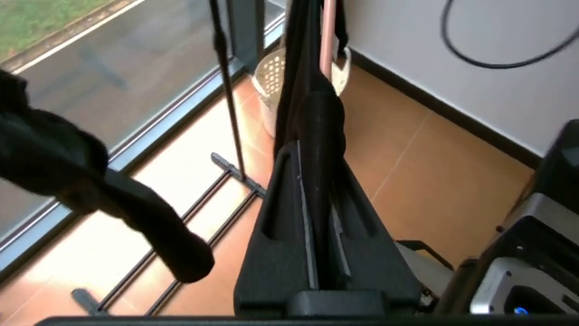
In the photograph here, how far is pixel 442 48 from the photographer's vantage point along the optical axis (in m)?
1.398

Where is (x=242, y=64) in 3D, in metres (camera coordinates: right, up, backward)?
(-0.234, 0.540, -1.600)

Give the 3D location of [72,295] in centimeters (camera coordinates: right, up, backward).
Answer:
(-80.1, -49.9, -109.3)

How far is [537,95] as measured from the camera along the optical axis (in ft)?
4.047

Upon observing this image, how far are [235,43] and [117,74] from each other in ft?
1.993

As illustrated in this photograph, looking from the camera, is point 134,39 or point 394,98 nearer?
point 134,39

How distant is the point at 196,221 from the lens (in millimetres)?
1254

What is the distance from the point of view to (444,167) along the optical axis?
1.434 metres

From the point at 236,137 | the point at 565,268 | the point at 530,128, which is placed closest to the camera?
the point at 565,268

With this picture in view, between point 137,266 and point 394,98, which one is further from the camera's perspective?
point 394,98

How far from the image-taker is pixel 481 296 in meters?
0.417

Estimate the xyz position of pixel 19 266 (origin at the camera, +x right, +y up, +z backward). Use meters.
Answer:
(-1.037, -0.403, -1.135)

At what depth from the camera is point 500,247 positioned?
468 mm

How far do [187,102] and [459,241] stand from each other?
142.5 cm

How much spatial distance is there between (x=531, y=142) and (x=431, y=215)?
611 mm

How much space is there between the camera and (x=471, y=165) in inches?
56.90

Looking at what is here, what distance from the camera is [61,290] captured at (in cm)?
112.0

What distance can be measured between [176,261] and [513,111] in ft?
5.112

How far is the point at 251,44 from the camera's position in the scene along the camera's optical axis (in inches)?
56.84

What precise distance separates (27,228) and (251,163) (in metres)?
0.941

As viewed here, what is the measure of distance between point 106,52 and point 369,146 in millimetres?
1199

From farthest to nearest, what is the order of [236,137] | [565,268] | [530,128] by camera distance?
[530,128] > [236,137] > [565,268]
